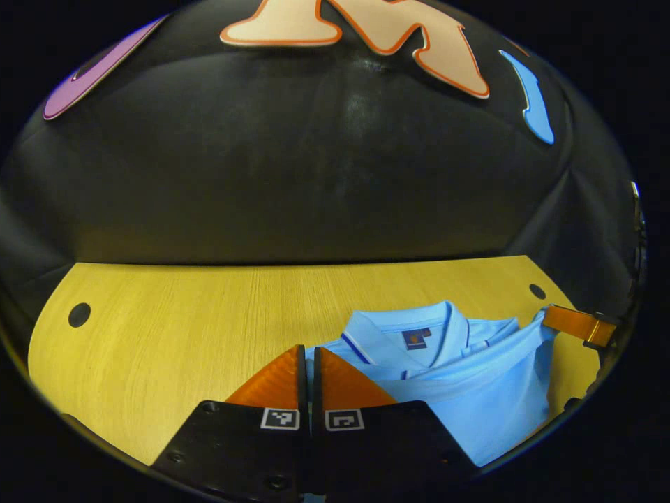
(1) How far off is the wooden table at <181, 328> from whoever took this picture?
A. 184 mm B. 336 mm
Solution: A. 184 mm
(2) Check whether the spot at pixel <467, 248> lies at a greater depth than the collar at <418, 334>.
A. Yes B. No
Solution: A. Yes
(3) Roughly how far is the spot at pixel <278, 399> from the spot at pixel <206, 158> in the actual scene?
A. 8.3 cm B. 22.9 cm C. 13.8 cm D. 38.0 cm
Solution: B. 22.9 cm
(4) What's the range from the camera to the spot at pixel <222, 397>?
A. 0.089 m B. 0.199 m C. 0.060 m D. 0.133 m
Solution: D. 0.133 m
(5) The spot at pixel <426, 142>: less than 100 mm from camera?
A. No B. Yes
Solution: A. No
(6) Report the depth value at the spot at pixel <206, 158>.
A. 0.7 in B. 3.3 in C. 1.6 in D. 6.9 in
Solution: D. 6.9 in
